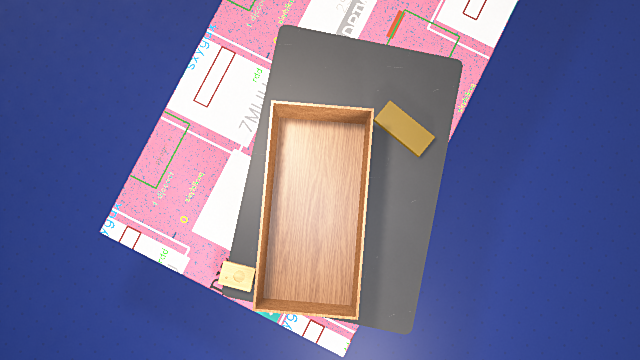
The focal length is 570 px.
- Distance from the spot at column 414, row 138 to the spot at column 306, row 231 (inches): 10.5 in
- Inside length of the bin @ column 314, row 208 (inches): 13.4 in
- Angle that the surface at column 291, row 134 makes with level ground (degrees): 0°
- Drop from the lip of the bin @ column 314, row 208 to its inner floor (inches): 5.2 in
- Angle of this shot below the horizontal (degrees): 86°
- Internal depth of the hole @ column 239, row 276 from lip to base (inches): 0.3 in
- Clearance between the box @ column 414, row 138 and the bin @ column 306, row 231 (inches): 0.5 in
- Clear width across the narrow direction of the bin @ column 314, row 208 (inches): 6.5 in
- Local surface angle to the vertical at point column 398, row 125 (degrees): 90°
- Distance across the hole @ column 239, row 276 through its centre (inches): 0.8 in
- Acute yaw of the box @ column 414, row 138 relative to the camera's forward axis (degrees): 51°
